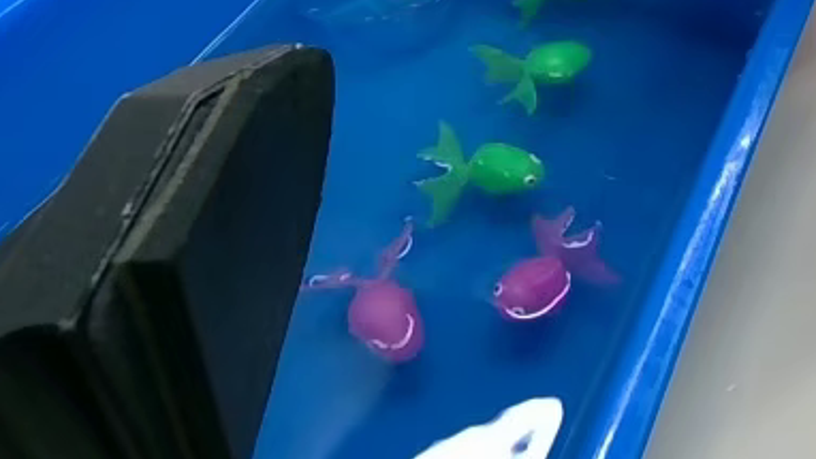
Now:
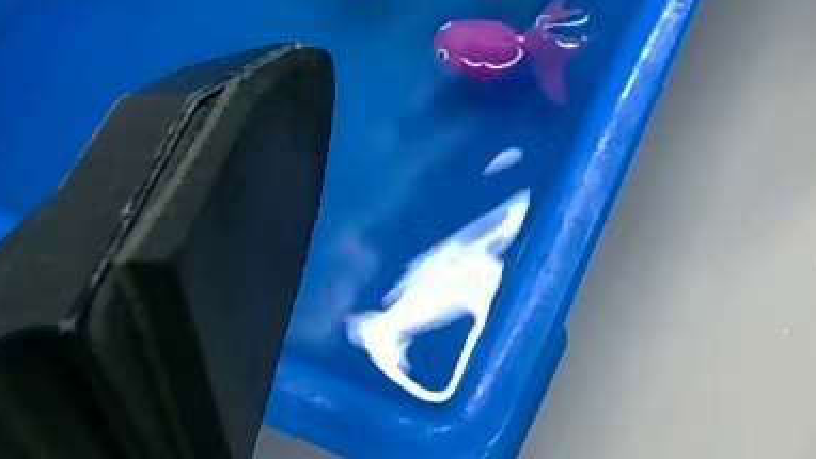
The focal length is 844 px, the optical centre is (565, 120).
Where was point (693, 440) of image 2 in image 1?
out of view
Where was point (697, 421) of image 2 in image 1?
out of view
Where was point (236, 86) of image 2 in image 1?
on the gripper
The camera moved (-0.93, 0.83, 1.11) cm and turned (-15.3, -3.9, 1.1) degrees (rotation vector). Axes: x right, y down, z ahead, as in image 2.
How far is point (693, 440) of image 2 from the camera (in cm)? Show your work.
Same point in image 1: out of view, so can't triangulate
Estimated depth ≈ 18.2 cm
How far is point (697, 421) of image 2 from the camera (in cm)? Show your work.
Same point in image 1: out of view, so can't triangulate
Estimated depth ≈ 18.4 cm
